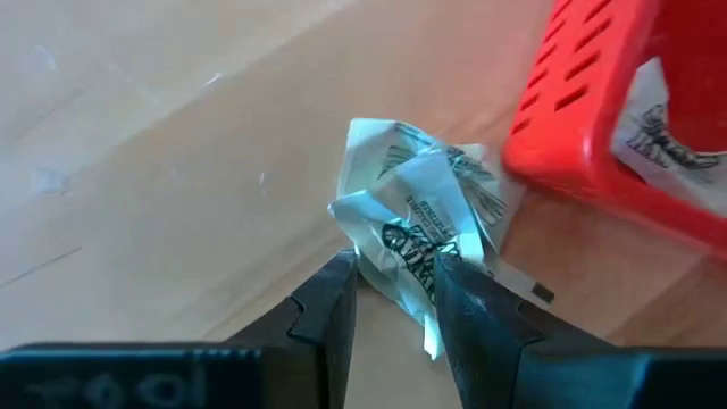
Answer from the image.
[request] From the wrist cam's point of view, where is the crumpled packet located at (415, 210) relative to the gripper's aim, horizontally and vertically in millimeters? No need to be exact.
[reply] 3 to the right, 22 up
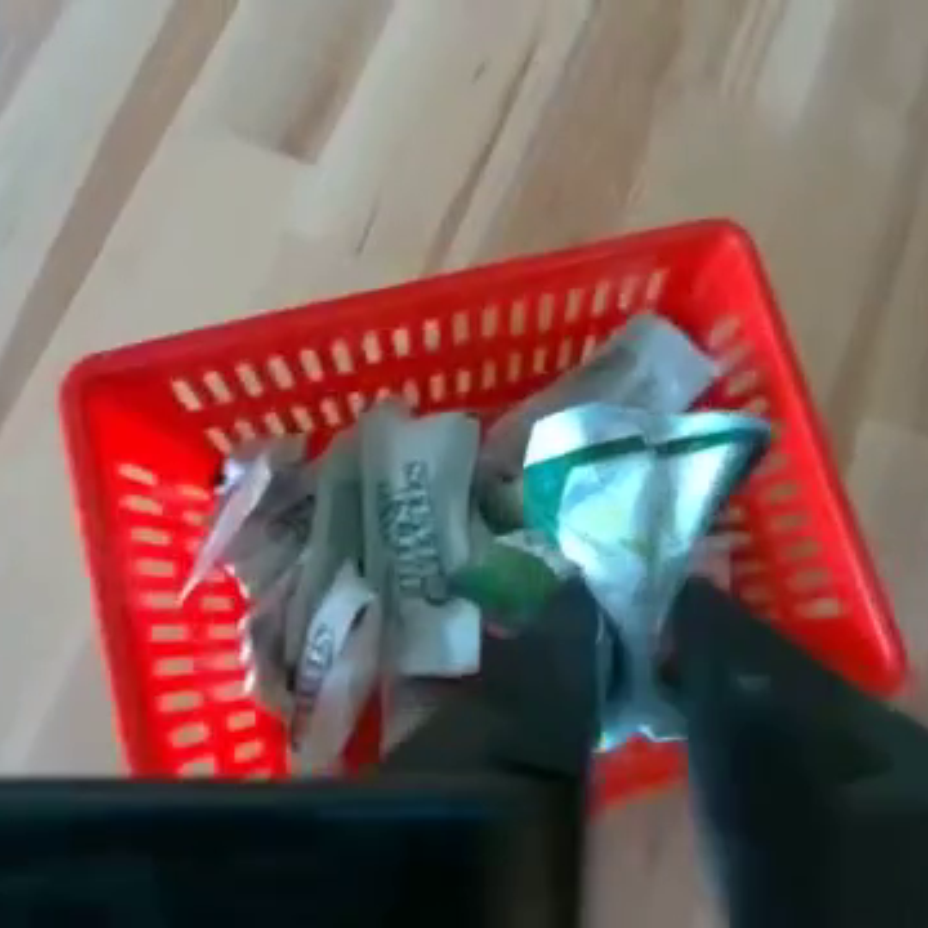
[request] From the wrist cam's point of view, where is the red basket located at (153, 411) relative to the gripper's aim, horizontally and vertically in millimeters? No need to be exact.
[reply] 101 to the left, 6 up
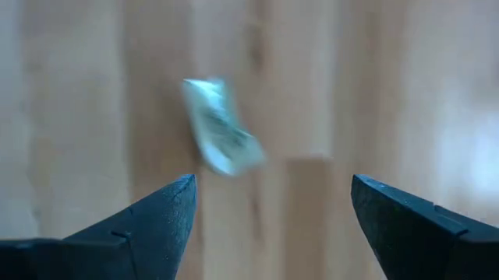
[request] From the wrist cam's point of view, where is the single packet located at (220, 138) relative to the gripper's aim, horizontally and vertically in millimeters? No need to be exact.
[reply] 32 to the left, 2 up
